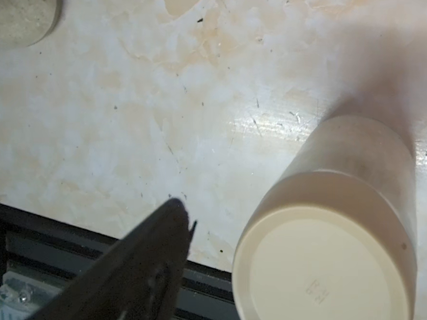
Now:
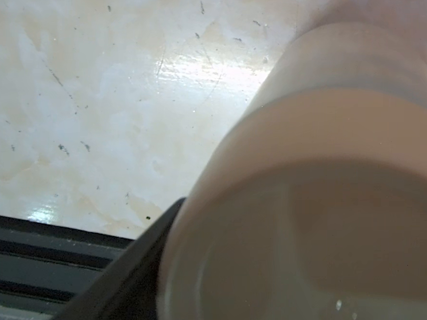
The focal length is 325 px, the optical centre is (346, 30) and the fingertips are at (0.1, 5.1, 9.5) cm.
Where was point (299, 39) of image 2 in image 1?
[319, 125]
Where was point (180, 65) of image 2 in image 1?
[244, 142]
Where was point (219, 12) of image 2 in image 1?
[268, 106]
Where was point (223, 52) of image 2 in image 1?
[270, 133]
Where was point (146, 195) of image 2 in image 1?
[220, 234]
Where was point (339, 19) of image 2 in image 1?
[344, 112]
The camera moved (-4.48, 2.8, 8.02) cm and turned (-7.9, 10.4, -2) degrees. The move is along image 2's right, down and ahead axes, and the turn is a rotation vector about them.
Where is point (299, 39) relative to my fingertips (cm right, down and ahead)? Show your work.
Match in image 1: (319, 125)
Lens distortion: small
Corrected for the turn = (319, 125) rotated by (7.9, -10.4, 2) degrees = (257, 78)
Parallax in x = 257 - 299 = -42 px
Pixels from centre = 257 - 346 = -89 px
Depth = (focal length × move right - pixels from centre × move ahead) / parallax = (325 × (-4.48) - (-89) × 8.02) / (-42) = (-1456 - (-713.78)) / (-42) = -742.22 / (-42) = 17.7 cm
Right of the camera = (x - centre x) × depth / focal length = (299 - 346) × 17.7 / 325 = -2.6 cm
Down from the camera = (y - centre y) × depth / focal length = (39 - 30) × 17.7 / 325 = 0.5 cm
From the fingertips = (right, down, depth) - fingertips = (-2.6, 0.5, 17.7) - (0.1, 5.1, 9.5) = (-2.7, -4.6, 8.2) cm
Between the fingers? no
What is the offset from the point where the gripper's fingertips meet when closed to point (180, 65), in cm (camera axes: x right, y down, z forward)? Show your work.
Match in image 1: (244, 142)
Lens distortion: small, but non-square pixels can throw off triangulation
Estimated depth ≈ 18.0 cm
Right of the camera = (x - centre x) × depth / focal length = (180 - 346) × 18.0 / 325 = -9.2 cm
Down from the camera = (y - centre y) × depth / focal length = (65 - 30) × 18.0 / 325 = 1.9 cm
From the fingertips = (right, down, depth) - fingertips = (-9.2, 1.9, 18.0) - (0.1, 5.1, 9.5) = (-9.3, -3.2, 8.5) cm
Between the fingers? no
